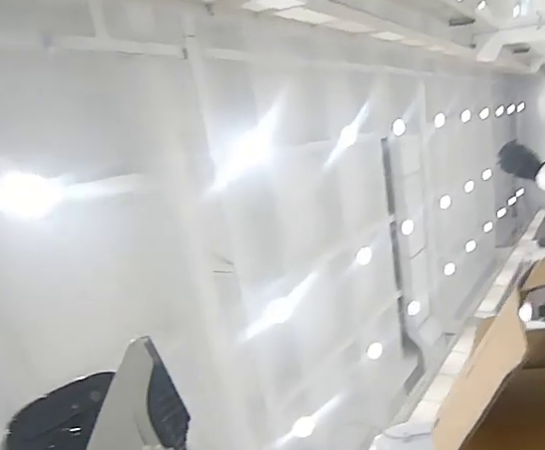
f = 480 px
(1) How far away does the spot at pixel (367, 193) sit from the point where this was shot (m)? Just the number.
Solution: 6.42
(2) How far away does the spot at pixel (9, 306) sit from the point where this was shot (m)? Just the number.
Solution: 3.95
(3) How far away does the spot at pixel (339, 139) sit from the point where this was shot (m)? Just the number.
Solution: 6.23
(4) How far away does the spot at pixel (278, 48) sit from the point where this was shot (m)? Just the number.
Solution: 5.84
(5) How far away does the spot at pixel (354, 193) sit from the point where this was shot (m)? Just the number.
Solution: 6.28
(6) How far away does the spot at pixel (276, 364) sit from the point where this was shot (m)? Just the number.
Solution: 5.16
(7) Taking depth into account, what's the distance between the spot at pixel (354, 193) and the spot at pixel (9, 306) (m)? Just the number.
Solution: 3.99
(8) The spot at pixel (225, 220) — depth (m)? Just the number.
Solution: 5.12
